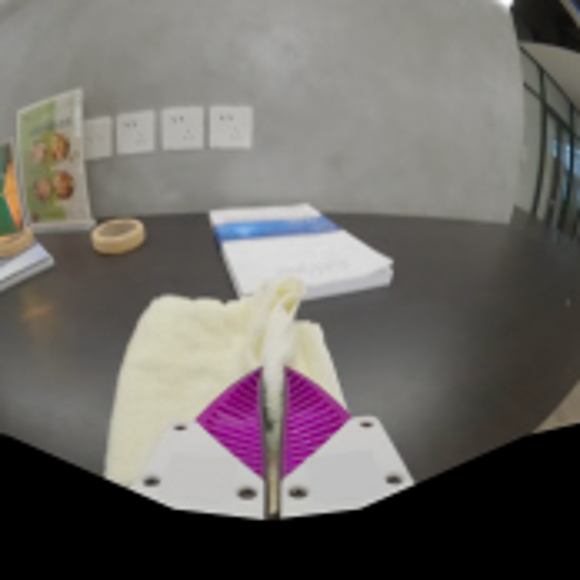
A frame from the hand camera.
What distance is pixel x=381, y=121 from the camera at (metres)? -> About 0.561 metres.
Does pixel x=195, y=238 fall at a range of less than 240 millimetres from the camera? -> No.
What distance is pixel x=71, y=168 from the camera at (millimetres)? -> 430 millimetres, roughly.
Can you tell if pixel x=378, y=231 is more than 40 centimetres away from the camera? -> Yes.
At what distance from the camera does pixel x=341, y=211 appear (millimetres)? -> Approximately 660 millimetres.
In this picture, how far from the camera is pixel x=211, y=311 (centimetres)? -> Looks like 23.6 centimetres.
